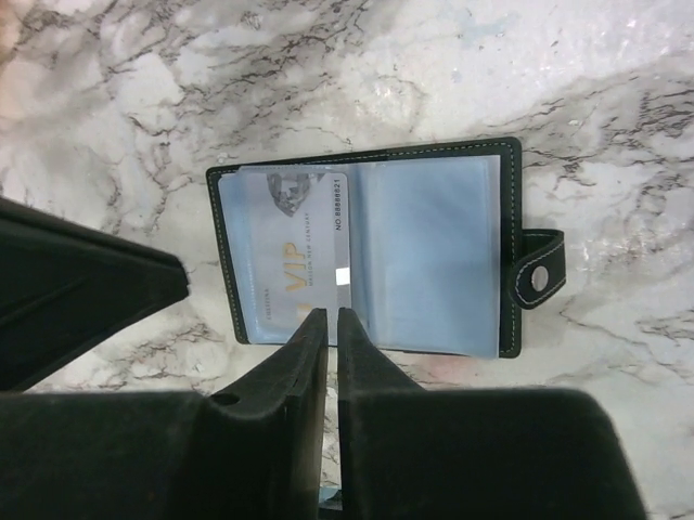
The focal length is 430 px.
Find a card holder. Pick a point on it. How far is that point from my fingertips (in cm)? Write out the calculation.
Where the fingertips would meet: at (332, 318), depth ≈ 14.9 cm
Card holder: at (447, 265), depth ≈ 19.1 cm
Ahead = object depth - fingertip depth = 19.1 - 14.9 = 4.2 cm
Right of the fingertips ≈ 5.0 cm
Down from the fingertips ≈ -1.8 cm
Straight-line distance = √(ahead² + right² + down²) = √(4.2² + 5.0² + (-1.8)²) = 6.8 cm
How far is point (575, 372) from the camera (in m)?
0.203
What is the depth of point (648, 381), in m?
0.193
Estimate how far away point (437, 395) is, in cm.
3.4
